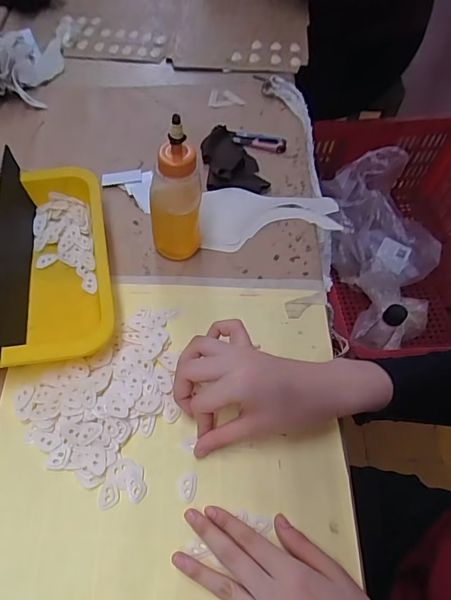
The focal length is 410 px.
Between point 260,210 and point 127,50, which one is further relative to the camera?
point 127,50

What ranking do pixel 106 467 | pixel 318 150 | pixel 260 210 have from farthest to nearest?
1. pixel 318 150
2. pixel 260 210
3. pixel 106 467

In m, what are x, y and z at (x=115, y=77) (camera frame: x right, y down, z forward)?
(-0.196, -0.344, 0.786)

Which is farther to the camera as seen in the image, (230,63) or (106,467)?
(230,63)

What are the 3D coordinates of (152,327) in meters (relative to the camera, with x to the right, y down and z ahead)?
(-0.075, 0.035, 0.411)

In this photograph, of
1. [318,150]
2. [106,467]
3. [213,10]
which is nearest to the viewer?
[106,467]

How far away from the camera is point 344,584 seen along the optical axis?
26.5cm

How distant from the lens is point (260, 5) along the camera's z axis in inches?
37.26

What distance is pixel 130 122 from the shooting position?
62.3 cm

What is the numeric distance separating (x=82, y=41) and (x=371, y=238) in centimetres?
68.0

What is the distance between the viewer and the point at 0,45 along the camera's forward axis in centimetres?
61.5

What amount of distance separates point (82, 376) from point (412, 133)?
0.979 metres

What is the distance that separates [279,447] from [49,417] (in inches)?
8.13

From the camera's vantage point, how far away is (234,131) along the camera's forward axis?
631 mm

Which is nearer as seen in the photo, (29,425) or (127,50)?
(29,425)

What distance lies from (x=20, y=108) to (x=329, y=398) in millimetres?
579

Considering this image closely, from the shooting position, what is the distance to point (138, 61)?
31.77 inches

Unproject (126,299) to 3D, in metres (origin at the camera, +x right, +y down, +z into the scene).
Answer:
(-0.108, 0.007, 0.441)

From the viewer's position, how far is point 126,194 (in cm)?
53.7

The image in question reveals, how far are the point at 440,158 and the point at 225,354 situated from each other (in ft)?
3.150

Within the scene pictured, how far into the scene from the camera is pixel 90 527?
286 mm

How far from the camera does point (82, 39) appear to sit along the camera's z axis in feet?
2.698
